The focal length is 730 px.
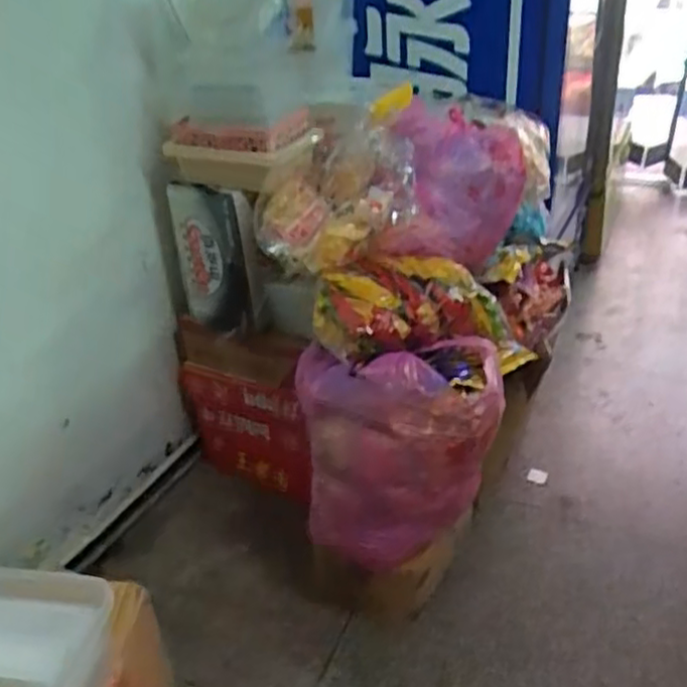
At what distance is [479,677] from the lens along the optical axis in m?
1.374

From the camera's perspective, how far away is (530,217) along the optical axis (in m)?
1.815

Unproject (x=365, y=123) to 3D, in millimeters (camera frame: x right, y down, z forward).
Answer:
(38, -384, 1274)

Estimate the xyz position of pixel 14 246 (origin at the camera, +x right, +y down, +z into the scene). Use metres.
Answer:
(-0.674, -0.199, 1.498)

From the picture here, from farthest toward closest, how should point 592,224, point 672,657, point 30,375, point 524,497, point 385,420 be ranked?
1. point 592,224
2. point 524,497
3. point 30,375
4. point 672,657
5. point 385,420

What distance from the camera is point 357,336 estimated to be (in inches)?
47.65

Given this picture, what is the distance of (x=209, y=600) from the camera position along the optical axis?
63.96 inches

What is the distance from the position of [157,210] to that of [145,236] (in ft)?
0.203

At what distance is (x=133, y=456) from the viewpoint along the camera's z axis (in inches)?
64.24

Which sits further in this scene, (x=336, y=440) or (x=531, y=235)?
(x=531, y=235)

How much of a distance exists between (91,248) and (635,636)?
4.336 ft

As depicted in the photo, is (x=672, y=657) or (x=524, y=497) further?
(x=524, y=497)

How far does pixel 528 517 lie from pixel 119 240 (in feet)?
3.664

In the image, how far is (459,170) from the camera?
4.399ft

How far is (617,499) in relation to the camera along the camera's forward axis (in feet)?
5.841

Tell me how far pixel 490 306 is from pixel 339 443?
403 millimetres

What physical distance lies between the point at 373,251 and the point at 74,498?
843mm

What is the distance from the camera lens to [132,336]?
61.08 inches

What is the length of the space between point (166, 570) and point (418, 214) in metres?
1.102

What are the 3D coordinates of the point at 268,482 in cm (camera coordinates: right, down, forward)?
(-18.4, 34.0, 179.5)

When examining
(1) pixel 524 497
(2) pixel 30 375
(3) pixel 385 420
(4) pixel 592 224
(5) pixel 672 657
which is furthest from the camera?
(4) pixel 592 224

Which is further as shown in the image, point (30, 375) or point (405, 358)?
point (30, 375)

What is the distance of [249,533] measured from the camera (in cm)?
177.6
